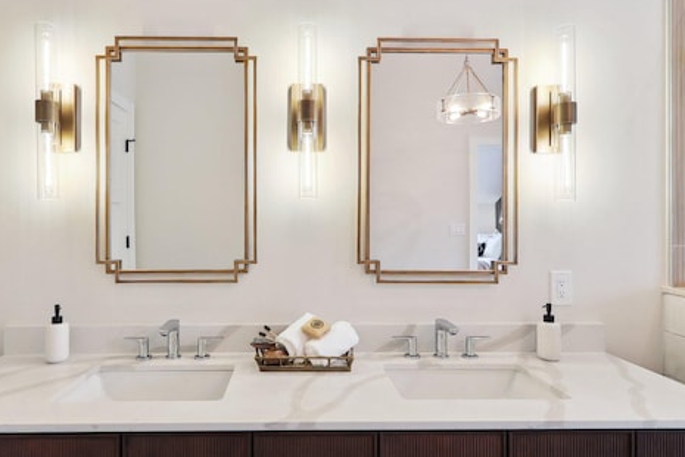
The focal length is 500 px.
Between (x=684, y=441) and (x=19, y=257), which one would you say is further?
(x=19, y=257)

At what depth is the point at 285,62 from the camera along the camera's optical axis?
71.4 inches

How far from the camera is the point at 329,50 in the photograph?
183 cm

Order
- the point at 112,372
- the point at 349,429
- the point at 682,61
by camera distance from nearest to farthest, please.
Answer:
the point at 349,429, the point at 112,372, the point at 682,61

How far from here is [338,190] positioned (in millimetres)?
1846

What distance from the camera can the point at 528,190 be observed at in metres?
1.92

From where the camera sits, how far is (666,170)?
196 centimetres

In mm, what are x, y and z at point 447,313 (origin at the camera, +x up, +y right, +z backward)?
(-312, 381, -1897)

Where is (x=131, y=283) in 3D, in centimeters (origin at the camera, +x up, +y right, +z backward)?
(-20, -77, -177)

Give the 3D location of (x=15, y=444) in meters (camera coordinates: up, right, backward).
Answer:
(-0.52, -0.79, -1.15)

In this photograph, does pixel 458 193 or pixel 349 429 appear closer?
pixel 349 429

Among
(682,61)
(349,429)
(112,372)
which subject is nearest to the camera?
(349,429)

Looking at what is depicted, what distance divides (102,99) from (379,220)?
1.10 meters

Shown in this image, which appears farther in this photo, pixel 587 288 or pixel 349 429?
pixel 587 288

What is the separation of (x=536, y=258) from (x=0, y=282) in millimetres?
1955

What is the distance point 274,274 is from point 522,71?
118 cm

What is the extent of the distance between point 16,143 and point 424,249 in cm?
152

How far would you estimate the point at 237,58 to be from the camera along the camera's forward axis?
1.78 m

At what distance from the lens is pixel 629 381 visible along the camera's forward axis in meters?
1.61

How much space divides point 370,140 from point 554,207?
73 centimetres

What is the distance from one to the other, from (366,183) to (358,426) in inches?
34.8

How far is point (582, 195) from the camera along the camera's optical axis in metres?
1.94

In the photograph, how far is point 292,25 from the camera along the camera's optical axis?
1813 millimetres
